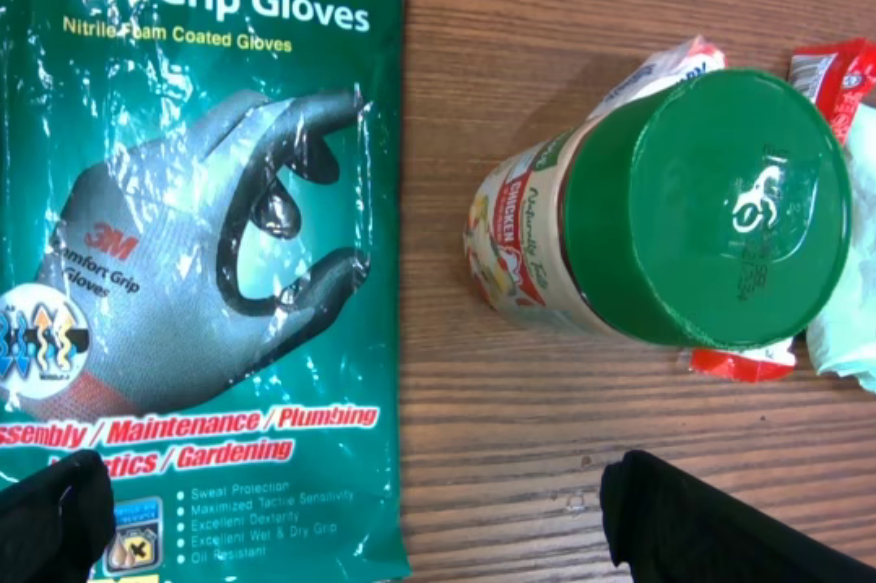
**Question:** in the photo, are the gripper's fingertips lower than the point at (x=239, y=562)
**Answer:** No.

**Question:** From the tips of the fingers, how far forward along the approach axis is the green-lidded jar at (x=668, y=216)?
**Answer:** Around 4.2 centimetres to go.

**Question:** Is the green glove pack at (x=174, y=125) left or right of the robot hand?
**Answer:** I'd say left.

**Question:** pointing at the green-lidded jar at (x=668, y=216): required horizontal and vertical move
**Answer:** I'd say 6.9 centimetres right and 3.6 centimetres up.

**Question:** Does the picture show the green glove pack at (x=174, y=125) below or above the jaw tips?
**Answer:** The green glove pack at (x=174, y=125) appears above the jaw tips in the picture.

